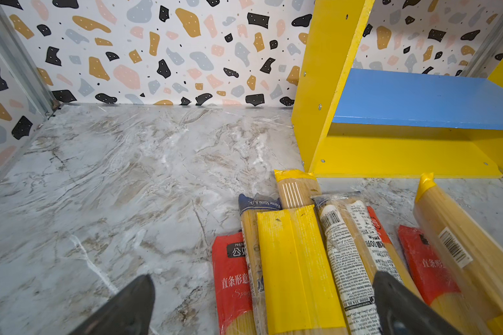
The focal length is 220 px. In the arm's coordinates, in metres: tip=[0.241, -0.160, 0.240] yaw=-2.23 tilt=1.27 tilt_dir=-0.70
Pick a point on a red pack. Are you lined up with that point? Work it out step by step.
Red pack: at (434, 282)
Where the gripper would land if lowered vertically: below the image
Offset right in the image: about 0.276 m
Offset up in the image: about 0.083 m
Image right, in the arm's axes = (cos(yaw), sin(yaw)) = (cos(-2.23), sin(-2.23)) = (-0.612, -0.790)
Image up, in the arm's axes = (-sin(yaw), cos(yaw)) = (0.790, -0.612)
Move = offset right * image right + offset up * image up = 0.276 * (-0.612, -0.790) + 0.083 * (0.790, -0.612) = (-0.103, -0.269) m
Target = tip + move = (0.241, -0.160) + (-0.103, -0.269) = (0.138, -0.429) m
Distance to move = sqrt((-0.103)^2 + (-0.269)^2) = 0.288 m
Lined up (within 0.02 m)? 0.288 >= 0.02, so no
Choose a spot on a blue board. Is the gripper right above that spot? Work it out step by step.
Blue board: at (384, 98)
Where the gripper would land if lowered vertically: below the image
Offset right in the image: about 0.251 m
Offset up in the image: about 0.358 m
Image right, in the arm's axes = (cos(yaw), sin(yaw)) = (cos(-2.23), sin(-2.23)) = (-0.612, -0.790)
Image up, in the arm's axes = (-sin(yaw), cos(yaw)) = (0.790, -0.612)
Move = offset right * image right + offset up * image up = 0.251 * (-0.612, -0.790) + 0.358 * (0.790, -0.612) = (0.129, -0.417) m
Target = tip + move = (0.241, -0.160) + (0.129, -0.417) = (0.370, -0.577) m
Distance to move = sqrt(0.129^2 + (-0.417)^2) = 0.436 m
Lined up (within 0.02 m)? 0.436 >= 0.02, so no
